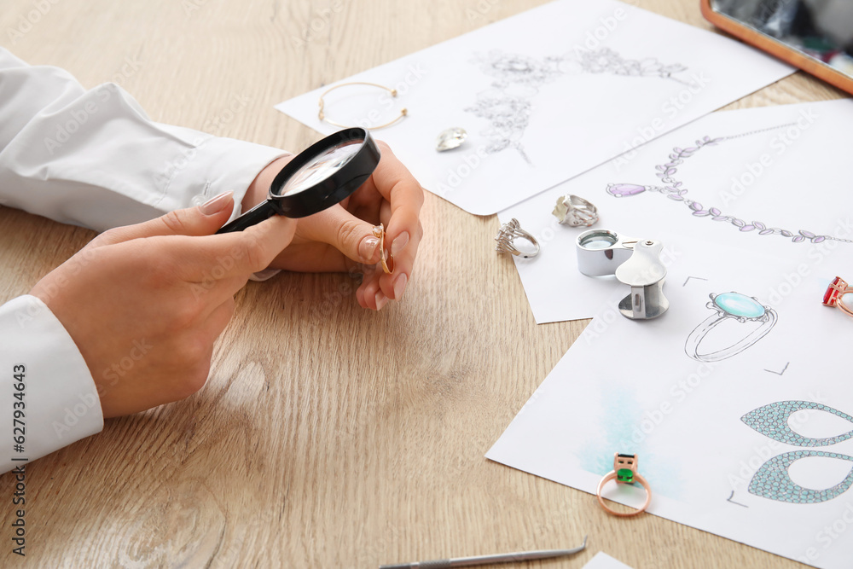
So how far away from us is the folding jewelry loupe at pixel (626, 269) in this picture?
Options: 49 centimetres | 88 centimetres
49 centimetres
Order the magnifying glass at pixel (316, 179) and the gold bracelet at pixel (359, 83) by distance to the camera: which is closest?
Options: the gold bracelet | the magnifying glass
the magnifying glass
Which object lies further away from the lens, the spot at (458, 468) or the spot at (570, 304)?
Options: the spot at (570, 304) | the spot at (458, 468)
the spot at (570, 304)
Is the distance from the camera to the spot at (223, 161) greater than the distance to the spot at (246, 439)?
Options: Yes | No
Yes
